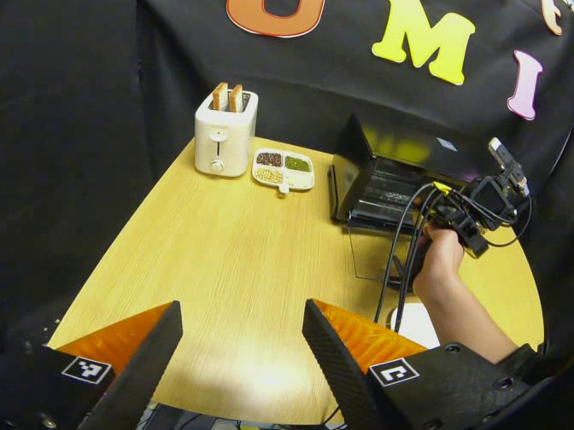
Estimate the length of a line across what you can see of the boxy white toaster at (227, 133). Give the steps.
True size ≈ 12.4 cm
Edge pixels: (195, 133), (254, 133)
Size in the image = 254 - 195 = 59 px
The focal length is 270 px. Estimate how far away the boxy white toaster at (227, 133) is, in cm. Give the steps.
Distance = focal length · true size / size in the image = 270 · 12.4 / 59 = 56.7 cm
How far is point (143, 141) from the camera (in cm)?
83.9
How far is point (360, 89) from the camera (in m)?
0.73
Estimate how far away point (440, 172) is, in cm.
43.4
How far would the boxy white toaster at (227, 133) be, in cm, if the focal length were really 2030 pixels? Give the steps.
Distance = focal length · true size / size in the image = 2030 · 12.4 / 59 = 426.6 cm
